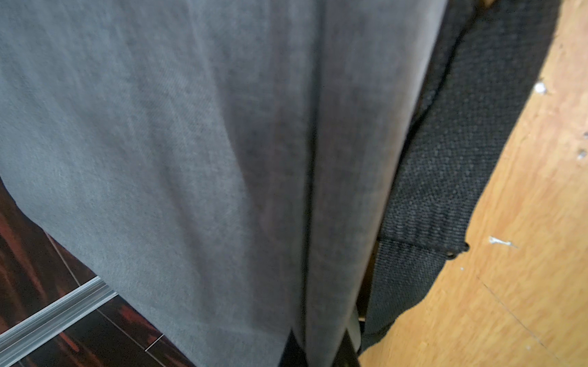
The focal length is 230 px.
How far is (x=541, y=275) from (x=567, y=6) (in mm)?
98

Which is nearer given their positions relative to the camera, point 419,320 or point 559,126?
point 559,126

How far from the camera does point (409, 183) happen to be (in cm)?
7.6

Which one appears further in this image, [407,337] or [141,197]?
[407,337]

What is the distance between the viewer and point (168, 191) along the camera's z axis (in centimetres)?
10.9

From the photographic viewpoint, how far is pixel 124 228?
0.465 ft

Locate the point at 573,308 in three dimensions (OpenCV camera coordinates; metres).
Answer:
(0.126, 0.053, 0.092)

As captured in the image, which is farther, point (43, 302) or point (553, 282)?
point (43, 302)

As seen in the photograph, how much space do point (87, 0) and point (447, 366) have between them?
0.805ft

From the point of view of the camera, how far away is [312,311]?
0.08 m

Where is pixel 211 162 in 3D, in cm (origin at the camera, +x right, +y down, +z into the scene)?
(-3.1, -0.7, 9.2)

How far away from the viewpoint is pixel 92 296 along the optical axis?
0.52m

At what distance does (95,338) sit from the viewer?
482 mm

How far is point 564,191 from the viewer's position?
3.09 inches

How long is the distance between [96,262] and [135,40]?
0.16 metres

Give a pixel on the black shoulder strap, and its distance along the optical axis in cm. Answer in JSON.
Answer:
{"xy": [458, 146], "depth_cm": 6.9}

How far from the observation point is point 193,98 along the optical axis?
8.4cm

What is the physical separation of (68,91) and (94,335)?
1.922 feet
